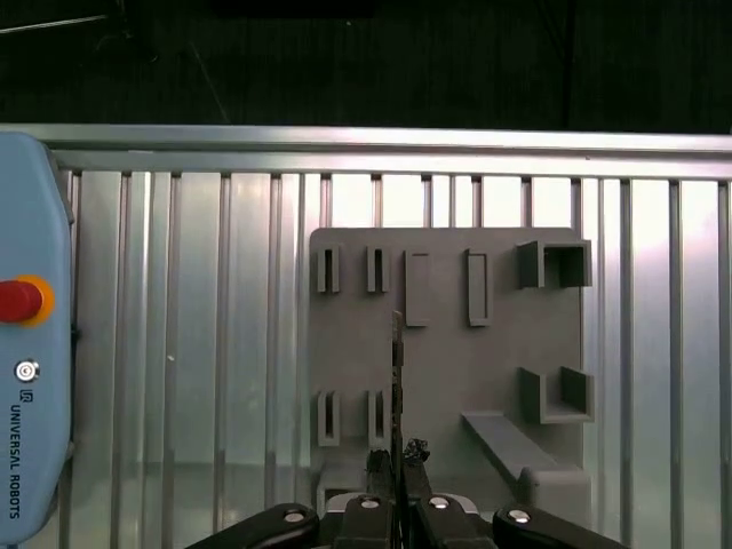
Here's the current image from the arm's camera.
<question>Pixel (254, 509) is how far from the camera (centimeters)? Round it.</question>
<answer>35 centimeters</answer>
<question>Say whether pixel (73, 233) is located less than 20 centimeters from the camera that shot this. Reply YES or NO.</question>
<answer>NO</answer>
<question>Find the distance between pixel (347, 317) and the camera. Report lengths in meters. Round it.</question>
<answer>0.34 meters</answer>
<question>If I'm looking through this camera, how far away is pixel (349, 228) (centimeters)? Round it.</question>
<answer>35 centimeters</answer>
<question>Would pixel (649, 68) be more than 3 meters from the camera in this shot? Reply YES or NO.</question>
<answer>NO</answer>
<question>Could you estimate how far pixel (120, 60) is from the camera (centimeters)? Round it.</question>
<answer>115 centimeters</answer>
